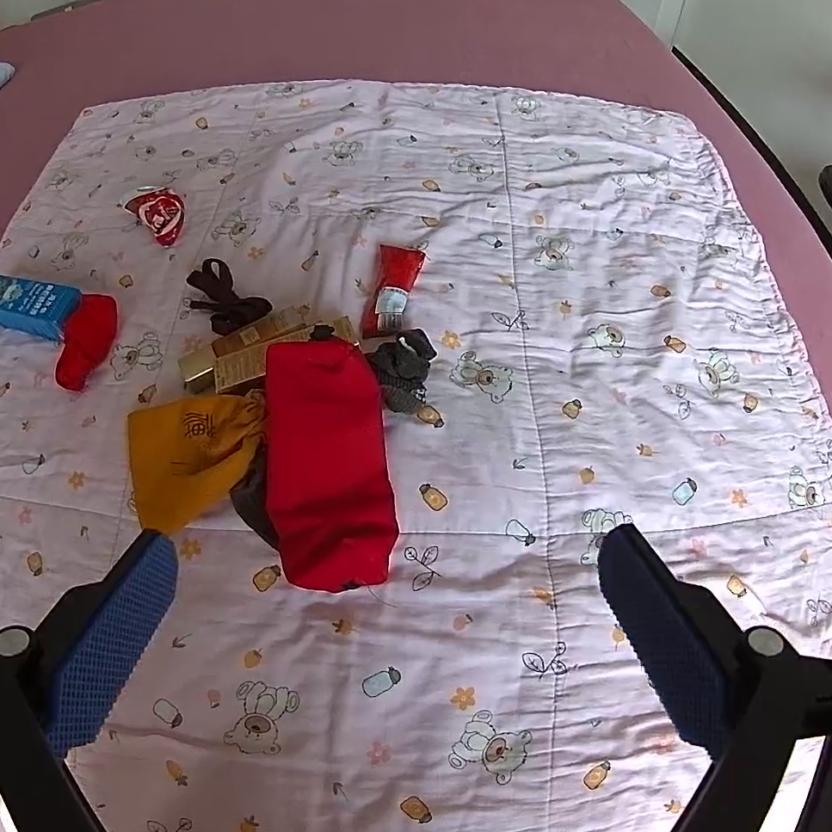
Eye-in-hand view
Along the camera's viewing axis, the crumpled red wrapper near column 158, row 215 is 22 in out.
The camera sees the red bag near column 330, row 460 at a depth of 15 in.
Of the orange pouch near column 193, row 460 and the blue carton near column 25, row 305, the one farther from the camera is the blue carton.
Of the two, the red tube near column 395, row 288 and the grey sock near column 403, row 366, the one nearest the camera is the grey sock.
